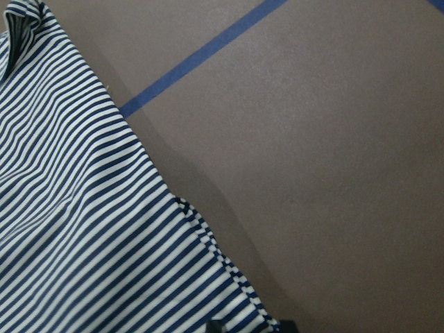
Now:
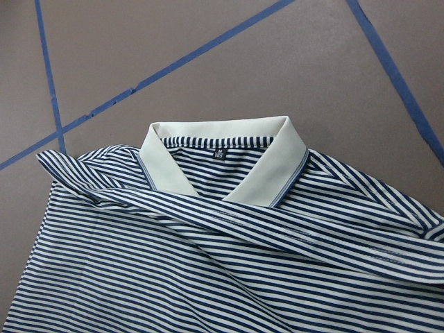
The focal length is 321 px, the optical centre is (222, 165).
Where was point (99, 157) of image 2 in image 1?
out of view
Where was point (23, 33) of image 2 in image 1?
out of view
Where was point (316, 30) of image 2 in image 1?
[356, 30]
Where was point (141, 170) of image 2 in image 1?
out of view
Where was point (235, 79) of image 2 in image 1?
[223, 134]
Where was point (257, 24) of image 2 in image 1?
[243, 36]
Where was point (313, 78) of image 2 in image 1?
[377, 112]
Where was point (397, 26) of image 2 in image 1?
out of view
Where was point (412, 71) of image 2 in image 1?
out of view
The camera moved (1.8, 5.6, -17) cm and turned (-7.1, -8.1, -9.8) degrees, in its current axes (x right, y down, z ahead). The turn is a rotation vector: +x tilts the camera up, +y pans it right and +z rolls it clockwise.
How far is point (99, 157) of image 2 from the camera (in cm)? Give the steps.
Match in image 1: out of view, so can't triangulate
Estimated depth ≈ 39.8 cm
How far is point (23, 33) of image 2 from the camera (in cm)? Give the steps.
Match in image 1: out of view, so can't triangulate
Estimated depth ≈ 51.9 cm
